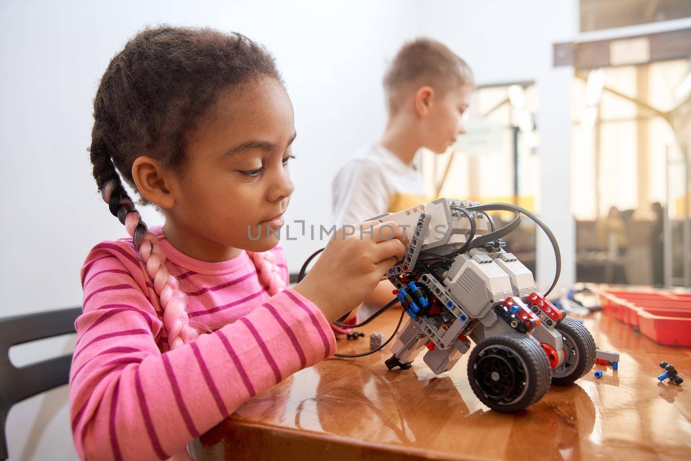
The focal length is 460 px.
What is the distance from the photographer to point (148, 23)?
3.05 ft

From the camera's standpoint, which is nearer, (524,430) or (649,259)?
(524,430)

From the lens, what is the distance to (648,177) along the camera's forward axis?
3.01 metres

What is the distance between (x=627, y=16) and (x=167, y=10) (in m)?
3.04

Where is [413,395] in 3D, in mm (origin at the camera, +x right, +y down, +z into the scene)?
(78, 187, 523)

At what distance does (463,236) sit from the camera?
1.90 feet

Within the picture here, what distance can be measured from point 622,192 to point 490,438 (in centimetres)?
316

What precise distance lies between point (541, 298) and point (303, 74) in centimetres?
124

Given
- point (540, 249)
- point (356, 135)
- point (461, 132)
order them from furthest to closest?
point (540, 249) > point (356, 135) > point (461, 132)

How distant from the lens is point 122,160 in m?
0.65

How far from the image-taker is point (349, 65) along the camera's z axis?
202 centimetres

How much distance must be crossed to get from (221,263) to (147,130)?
23cm

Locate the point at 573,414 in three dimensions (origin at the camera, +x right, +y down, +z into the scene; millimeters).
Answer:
(232, 187, 469)

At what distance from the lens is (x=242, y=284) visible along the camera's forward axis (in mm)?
760

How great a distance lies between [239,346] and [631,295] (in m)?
0.97

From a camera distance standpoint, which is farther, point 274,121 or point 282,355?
point 274,121

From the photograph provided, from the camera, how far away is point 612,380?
1.89 ft

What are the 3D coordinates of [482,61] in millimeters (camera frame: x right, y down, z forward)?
(930, -1149, 3129)

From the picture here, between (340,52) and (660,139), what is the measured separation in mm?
2321

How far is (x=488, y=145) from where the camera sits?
2.22 meters

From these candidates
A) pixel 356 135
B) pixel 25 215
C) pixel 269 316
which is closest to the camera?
pixel 269 316

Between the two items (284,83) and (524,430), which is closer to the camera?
(524,430)

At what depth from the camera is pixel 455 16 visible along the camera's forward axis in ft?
10.5
